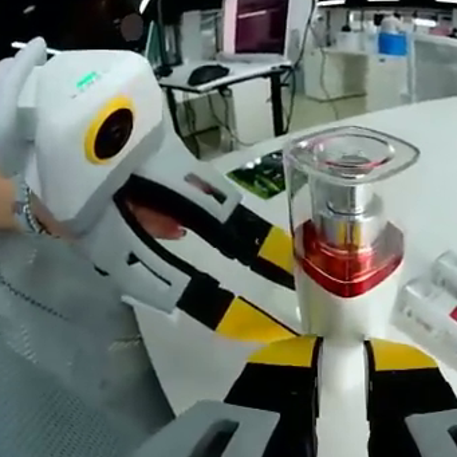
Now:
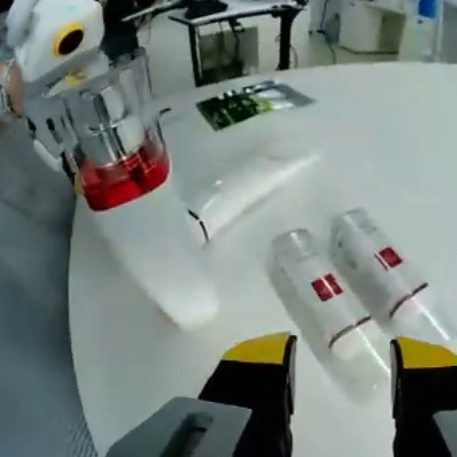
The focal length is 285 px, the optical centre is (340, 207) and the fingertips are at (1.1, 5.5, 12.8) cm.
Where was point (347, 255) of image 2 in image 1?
[453, 289]
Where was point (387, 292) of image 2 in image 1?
out of view
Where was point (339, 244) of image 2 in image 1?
[442, 283]
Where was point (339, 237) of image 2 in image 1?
[441, 278]
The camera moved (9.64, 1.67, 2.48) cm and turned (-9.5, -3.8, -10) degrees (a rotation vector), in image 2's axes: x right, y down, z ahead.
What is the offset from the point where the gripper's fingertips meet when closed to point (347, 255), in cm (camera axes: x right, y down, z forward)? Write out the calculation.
Match in image 1: (453, 289)
Lens distortion: too large to triangulate
Estimated depth ~ 20.4 cm
Right of the camera = (x - centre x) * depth / focal length = (347 - 340) * 20.4 / 285 = 0.5 cm
Down from the camera = (y - centre y) * depth / focal length = (255 - 207) * 20.4 / 285 = 3.4 cm
Offset = (right, down, depth) - fingertips = (0.5, 3.4, 20.4) - (1.1, 5.5, 12.8) = (-0.6, -2.1, 7.6) cm
Between the fingers? no
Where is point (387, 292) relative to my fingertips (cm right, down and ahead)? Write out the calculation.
Match in image 1: out of view, so can't triangulate
Estimated depth ~ 17.6 cm
Right of the camera ~ 3.1 cm
Down from the camera ~ 5.5 cm
Offset = (right, down, depth) - fingertips = (3.1, 5.5, 17.6) - (1.1, 5.5, 12.8) = (2.0, 0.0, 4.8) cm
Between the fingers? no
